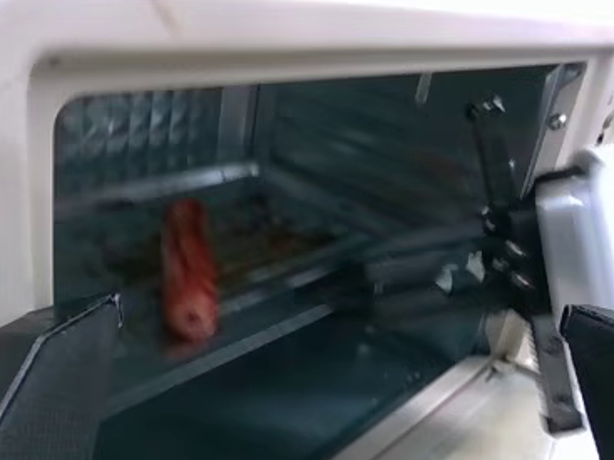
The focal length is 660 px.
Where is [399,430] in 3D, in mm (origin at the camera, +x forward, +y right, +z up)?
(313, 44, -97)

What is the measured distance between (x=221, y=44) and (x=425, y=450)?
0.792ft

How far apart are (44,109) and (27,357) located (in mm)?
47

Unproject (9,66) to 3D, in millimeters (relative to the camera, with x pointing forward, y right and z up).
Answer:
(98, -44, 24)

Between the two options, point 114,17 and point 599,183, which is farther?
point 599,183

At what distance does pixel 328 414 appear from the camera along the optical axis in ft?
1.033

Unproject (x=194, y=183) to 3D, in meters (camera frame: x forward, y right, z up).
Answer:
(0.498, -0.084, 0.035)

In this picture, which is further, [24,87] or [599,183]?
[599,183]

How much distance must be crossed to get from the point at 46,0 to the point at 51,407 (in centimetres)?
6.0

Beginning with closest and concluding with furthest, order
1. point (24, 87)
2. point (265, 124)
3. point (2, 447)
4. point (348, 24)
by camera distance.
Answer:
point (2, 447)
point (24, 87)
point (348, 24)
point (265, 124)

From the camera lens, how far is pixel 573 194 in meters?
0.187

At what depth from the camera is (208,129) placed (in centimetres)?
49.9

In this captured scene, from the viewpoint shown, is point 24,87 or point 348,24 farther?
point 348,24

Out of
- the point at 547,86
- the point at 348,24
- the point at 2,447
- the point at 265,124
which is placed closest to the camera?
the point at 2,447

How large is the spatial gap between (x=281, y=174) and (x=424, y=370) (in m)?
0.207

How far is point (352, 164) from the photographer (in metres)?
0.462

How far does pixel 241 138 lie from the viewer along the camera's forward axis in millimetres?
516

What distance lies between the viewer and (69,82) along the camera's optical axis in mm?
105

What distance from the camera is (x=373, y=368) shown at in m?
0.355

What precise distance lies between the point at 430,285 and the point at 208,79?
6.05 inches

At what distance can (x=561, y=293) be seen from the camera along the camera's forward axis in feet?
0.620

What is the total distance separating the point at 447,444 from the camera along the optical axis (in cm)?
31.3

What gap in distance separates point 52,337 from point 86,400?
1.3cm
